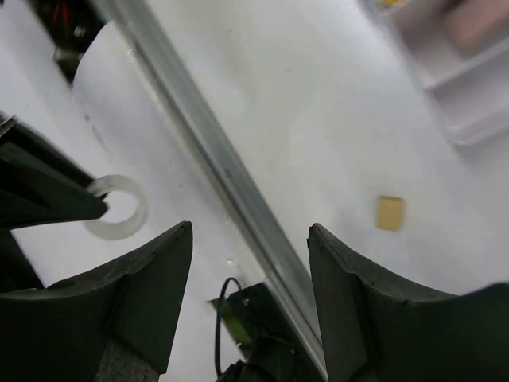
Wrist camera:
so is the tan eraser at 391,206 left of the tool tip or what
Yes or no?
No.
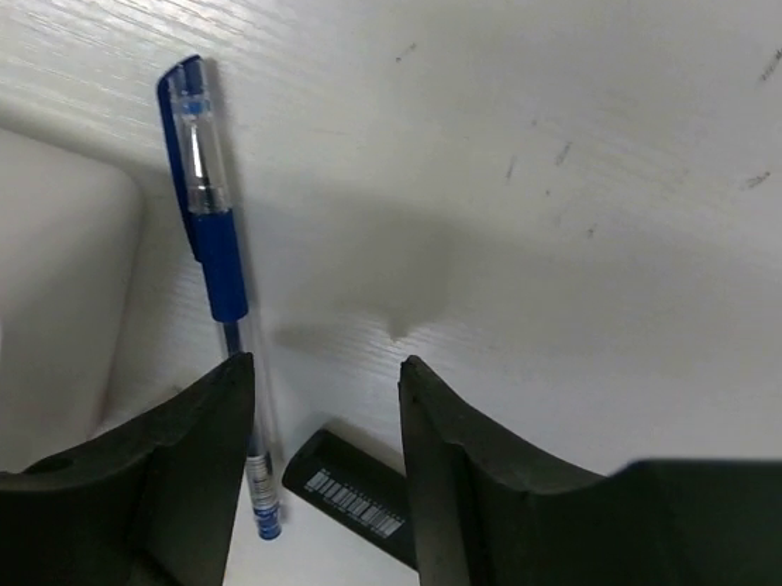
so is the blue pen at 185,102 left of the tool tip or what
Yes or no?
Yes.
